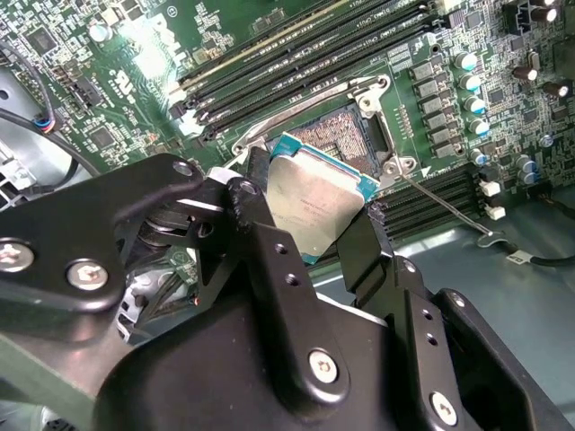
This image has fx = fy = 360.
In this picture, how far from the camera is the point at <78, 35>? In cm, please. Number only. 19.2
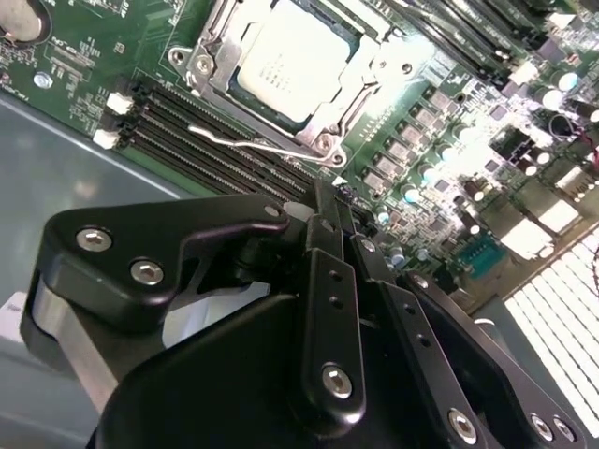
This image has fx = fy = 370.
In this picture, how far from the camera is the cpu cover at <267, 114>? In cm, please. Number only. 18.6
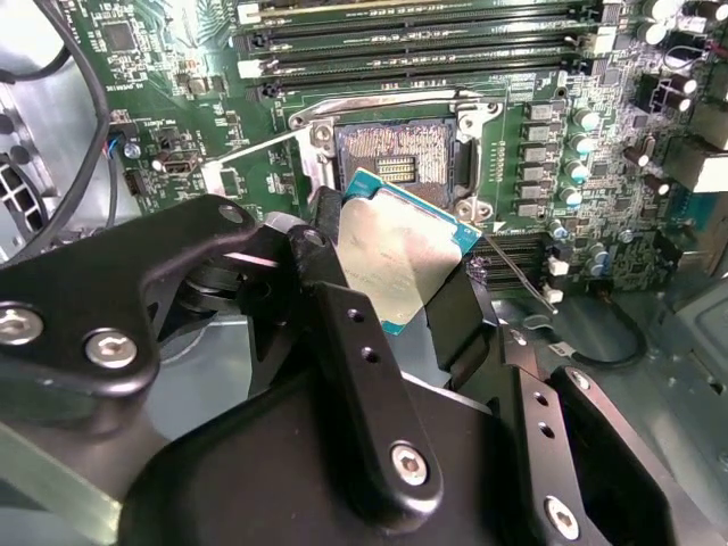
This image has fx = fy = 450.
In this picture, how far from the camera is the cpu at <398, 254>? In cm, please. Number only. 14.4
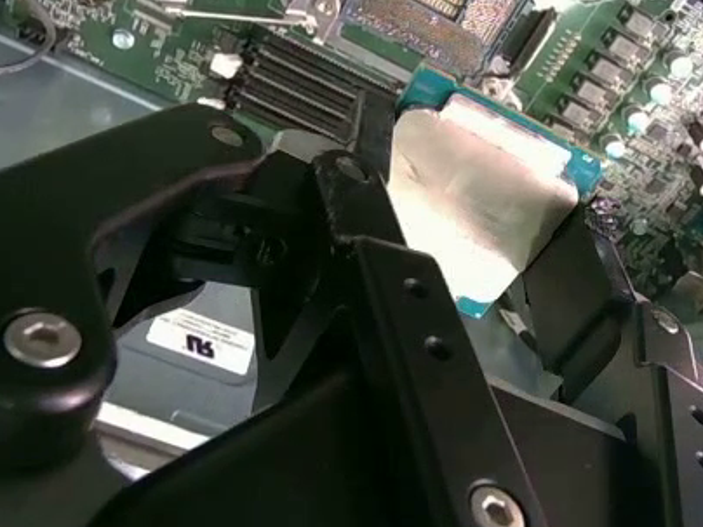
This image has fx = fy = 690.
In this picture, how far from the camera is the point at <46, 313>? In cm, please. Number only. 6.7
